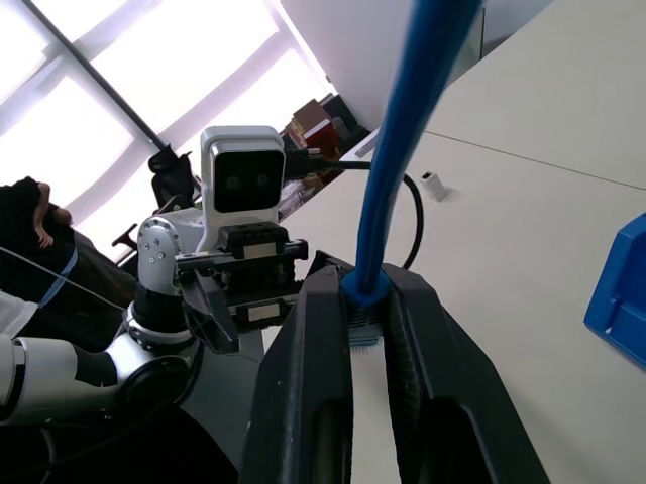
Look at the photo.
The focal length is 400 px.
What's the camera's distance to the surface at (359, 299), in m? 0.08m
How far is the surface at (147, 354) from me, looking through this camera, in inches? 14in
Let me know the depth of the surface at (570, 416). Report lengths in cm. 23cm
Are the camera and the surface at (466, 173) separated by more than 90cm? no
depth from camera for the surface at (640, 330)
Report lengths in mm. 198mm
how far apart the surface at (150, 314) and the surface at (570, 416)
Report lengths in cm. 31cm
